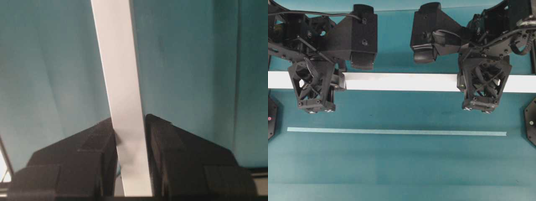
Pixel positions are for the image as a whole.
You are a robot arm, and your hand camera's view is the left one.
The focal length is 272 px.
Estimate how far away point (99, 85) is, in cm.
49.4
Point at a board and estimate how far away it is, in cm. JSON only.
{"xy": [117, 62], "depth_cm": 11.3}
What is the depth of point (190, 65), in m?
0.464
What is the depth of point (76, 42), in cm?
46.5
